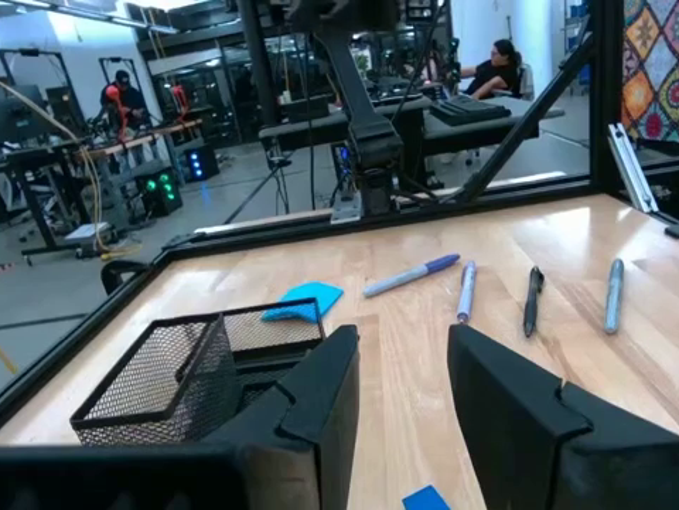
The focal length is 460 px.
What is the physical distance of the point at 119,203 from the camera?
4435 millimetres

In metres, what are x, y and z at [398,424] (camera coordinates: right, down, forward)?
(0.042, 0.121, 0.325)

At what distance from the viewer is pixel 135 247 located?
385.7cm

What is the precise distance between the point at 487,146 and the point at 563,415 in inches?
46.98

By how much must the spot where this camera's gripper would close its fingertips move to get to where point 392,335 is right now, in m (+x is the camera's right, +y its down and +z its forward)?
(0.036, 0.057, 0.329)

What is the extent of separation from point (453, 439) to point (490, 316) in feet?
0.532

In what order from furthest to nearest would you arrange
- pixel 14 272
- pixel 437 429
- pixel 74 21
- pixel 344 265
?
pixel 74 21 → pixel 14 272 → pixel 344 265 → pixel 437 429

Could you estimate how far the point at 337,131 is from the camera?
3.870 feet

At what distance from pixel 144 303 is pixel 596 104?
2.301 feet

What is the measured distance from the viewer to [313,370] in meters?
0.079

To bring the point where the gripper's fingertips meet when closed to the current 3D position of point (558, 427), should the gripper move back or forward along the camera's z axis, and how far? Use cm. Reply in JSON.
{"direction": "back", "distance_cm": 5.1}

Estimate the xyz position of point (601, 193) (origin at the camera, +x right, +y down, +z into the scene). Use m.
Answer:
(0.404, -0.095, 0.684)

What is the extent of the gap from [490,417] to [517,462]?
0.011 meters

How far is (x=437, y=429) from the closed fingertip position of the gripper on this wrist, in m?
0.232

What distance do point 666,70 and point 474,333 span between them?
416.3 cm

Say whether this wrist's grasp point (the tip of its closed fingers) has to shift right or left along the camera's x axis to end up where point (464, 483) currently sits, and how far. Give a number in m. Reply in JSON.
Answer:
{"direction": "right", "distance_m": 0.060}

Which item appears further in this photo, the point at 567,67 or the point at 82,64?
the point at 82,64

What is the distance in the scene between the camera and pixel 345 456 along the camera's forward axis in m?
0.082

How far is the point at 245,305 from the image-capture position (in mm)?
564

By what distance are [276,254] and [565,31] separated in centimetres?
569.6

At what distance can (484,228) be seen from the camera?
643 millimetres

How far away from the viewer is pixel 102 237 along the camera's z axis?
406.3 cm

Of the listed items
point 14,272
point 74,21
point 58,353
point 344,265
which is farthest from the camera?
point 74,21

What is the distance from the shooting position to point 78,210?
4.402 m

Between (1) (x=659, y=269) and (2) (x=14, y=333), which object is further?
(2) (x=14, y=333)

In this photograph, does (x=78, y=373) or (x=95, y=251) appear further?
(x=95, y=251)

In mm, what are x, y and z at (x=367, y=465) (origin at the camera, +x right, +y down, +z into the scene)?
(18, 137, 296)
